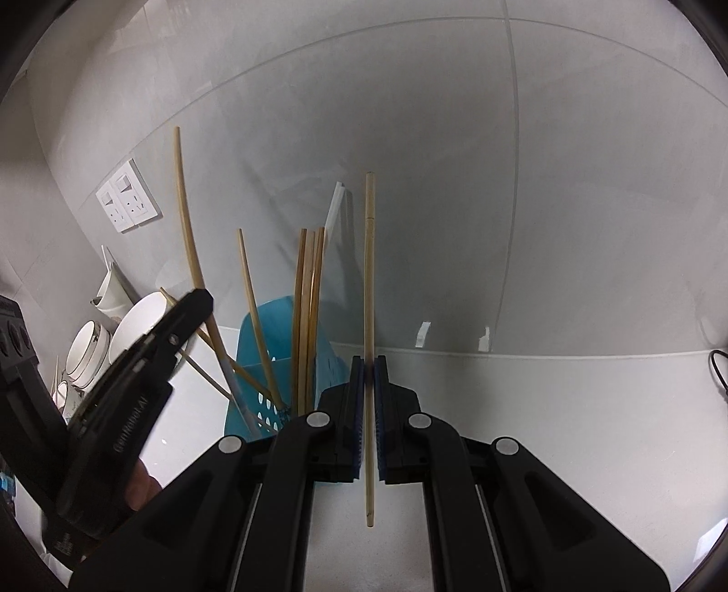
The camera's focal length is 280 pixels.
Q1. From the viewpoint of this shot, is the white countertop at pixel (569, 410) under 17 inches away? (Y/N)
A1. Y

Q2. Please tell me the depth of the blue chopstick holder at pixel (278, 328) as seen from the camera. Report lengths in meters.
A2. 0.289

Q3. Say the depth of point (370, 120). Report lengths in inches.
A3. 6.2

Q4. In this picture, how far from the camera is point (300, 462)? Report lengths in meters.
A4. 0.061

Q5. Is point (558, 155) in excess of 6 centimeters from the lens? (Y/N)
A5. Y

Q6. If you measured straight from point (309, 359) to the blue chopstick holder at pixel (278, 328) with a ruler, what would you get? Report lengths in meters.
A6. 0.086

